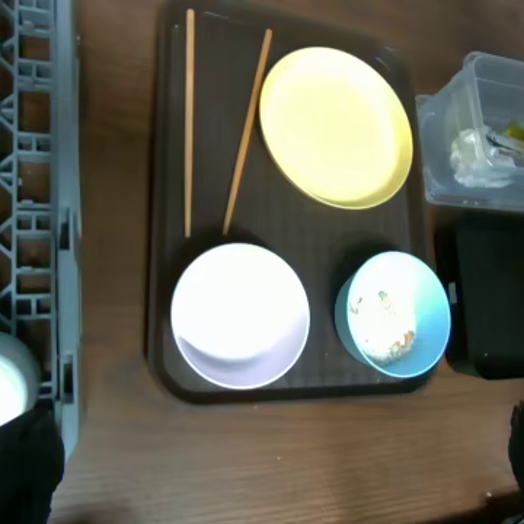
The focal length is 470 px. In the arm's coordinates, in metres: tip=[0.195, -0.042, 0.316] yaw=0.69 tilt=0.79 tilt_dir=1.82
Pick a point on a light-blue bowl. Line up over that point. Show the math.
Light-blue bowl: pixel (393, 274)
Going straight down, the gripper lands at: (117, 389)
Offset right in the picture ≈ 0.259 m
Offset up in the picture ≈ 0.116 m
Picture right, in the arm's axes = (cos(yaw), sin(yaw)) = (cos(0.69), sin(0.69)) = (0.771, 0.637)
Picture up, in the arm's axes = (-sin(yaw), cos(yaw)) = (-0.637, 0.771)
Move = offset right × picture right + offset up × picture up = 0.259 × (0.771, 0.637) + 0.116 × (-0.637, 0.771) = (0.126, 0.254) m
New position = tip + move = (0.195, -0.042) + (0.126, 0.254) = (0.321, 0.212) m
Length of the move = √(0.126² + 0.254²) = 0.284 m
Lined up before the move (within 0.02 m)? 0.284 ≥ 0.02, so no
